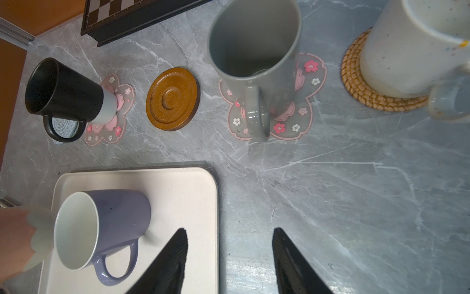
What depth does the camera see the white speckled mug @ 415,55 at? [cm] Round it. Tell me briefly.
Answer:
The camera is 13cm from the white speckled mug @ 415,55.
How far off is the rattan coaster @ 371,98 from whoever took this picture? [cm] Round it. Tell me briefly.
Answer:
That's 20cm.
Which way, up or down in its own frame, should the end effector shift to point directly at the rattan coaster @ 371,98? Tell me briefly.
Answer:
Shift up.
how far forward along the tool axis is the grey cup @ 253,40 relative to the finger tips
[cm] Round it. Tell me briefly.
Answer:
I'd say 15cm.
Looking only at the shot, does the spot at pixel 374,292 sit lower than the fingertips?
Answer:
Yes.
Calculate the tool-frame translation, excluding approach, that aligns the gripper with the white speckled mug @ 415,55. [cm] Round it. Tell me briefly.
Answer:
Shift 14cm right and 9cm up.
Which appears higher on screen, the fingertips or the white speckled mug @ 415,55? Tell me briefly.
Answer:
The white speckled mug @ 415,55 is higher in the image.
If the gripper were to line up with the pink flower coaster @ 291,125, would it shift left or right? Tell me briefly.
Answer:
Should be right.
